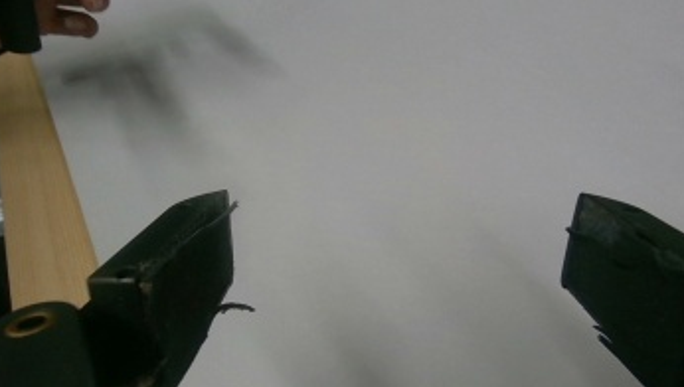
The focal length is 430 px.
> Quick one: pixel column 463, row 164 nearer the lens than pixel column 372, row 103? Yes or no?
Yes.
> Calculate the distance from pixel column 28, row 170 to pixel column 645, row 303. Tell me briefly.
About 0.365 m.
> Of pixel column 645, row 239 and pixel column 273, row 230, which sits deeper in the scene? Tell me briefly.
I think pixel column 273, row 230.
> Give me the range from the camera to pixel column 645, row 303. Tell me briefly.
0.070 m from the camera.
> Please tell me the depth of pixel column 28, row 170 as seen from the camera. Tell me briefly.
0.309 m.
